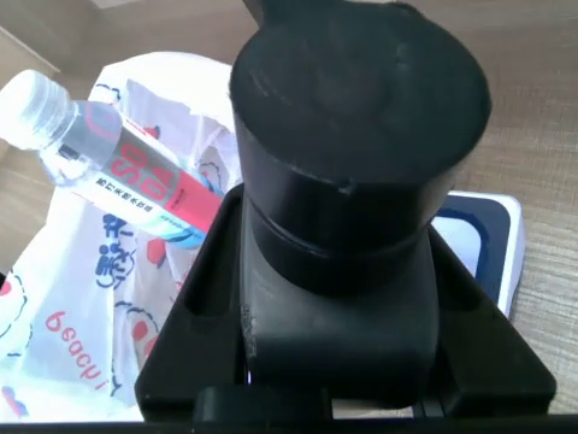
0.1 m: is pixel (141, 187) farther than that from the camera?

yes

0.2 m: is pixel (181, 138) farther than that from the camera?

yes

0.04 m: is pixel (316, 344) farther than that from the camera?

yes

